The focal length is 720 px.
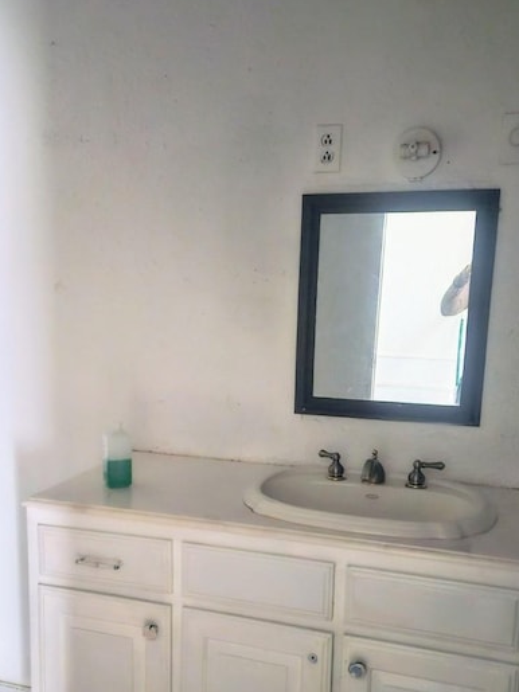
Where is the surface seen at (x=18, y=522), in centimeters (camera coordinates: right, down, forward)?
(-77, 56, 222)

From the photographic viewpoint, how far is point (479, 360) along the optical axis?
6.00 ft

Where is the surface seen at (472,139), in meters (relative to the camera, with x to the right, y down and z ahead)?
(0.51, -0.49, 1.83)

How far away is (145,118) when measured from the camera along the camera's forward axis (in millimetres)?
2059

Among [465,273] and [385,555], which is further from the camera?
[465,273]

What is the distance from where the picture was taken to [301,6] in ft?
6.33

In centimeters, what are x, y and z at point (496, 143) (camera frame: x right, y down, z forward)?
(57, -48, 181)

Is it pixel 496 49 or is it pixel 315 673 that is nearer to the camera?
pixel 315 673

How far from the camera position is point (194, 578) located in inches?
61.9

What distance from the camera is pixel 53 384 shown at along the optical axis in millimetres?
2167

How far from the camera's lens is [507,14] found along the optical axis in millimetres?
1795

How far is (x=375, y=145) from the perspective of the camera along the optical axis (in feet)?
6.20

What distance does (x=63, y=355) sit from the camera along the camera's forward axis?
7.06 feet

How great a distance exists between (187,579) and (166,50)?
1407 mm

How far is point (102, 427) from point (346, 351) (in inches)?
30.1

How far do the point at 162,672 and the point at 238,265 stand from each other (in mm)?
1071

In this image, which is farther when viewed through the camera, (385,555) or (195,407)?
(195,407)

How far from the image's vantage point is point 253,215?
1985 mm

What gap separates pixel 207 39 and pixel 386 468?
1.24 metres

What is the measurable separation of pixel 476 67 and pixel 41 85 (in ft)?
3.92

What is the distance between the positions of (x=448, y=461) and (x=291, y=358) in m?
0.49
